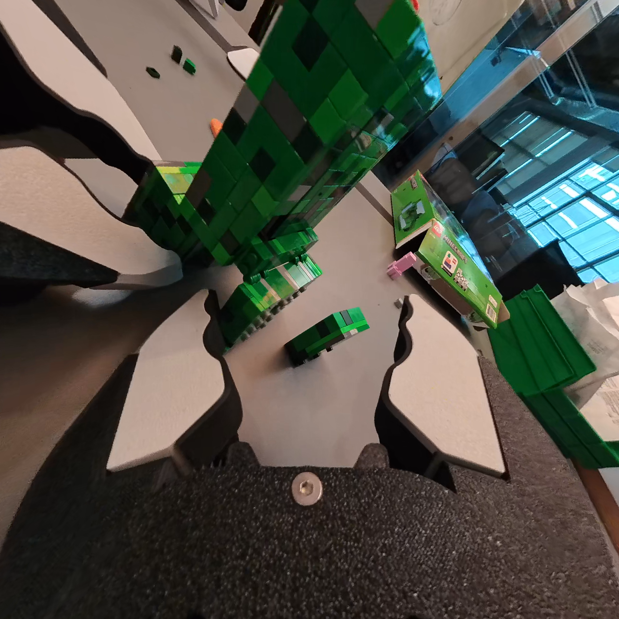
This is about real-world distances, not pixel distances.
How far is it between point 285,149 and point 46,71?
0.248 feet

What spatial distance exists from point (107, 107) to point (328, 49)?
0.090 meters

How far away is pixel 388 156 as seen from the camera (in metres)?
3.708

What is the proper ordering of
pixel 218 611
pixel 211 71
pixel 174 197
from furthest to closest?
pixel 211 71 > pixel 174 197 > pixel 218 611

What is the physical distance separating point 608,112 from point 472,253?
5.998m

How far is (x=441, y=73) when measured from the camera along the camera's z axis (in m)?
0.404

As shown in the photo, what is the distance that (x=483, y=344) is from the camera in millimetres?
535

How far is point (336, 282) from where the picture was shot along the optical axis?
26.9cm

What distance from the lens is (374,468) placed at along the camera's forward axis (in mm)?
56

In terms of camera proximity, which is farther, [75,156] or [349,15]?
[75,156]

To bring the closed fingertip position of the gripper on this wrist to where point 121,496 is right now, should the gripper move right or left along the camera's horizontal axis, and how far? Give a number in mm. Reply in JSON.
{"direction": "left", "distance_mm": 38}

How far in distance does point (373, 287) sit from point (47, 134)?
11.30 inches

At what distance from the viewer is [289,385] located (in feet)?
0.550

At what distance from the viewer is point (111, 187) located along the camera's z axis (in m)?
0.152

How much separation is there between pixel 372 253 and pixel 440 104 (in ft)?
13.274

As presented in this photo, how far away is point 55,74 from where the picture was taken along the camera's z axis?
8.2cm

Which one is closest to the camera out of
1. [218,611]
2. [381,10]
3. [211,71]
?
[218,611]

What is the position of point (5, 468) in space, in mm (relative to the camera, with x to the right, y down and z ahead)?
(-95, 50, 81)

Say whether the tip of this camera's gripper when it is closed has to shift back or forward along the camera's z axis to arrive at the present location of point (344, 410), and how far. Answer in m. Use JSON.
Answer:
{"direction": "forward", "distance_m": 0.046}

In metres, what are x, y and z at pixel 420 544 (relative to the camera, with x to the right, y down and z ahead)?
(0.018, 0.039, 0.043)

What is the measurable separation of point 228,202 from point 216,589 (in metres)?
0.103

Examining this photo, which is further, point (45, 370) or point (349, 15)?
point (45, 370)

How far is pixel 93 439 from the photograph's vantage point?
61mm

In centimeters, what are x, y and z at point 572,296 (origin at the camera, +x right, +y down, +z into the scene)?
(50.1, -2.5, 49.6)

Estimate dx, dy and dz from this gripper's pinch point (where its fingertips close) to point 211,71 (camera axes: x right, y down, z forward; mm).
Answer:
(-119, -279, 172)

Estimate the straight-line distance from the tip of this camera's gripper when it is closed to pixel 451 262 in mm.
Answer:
371
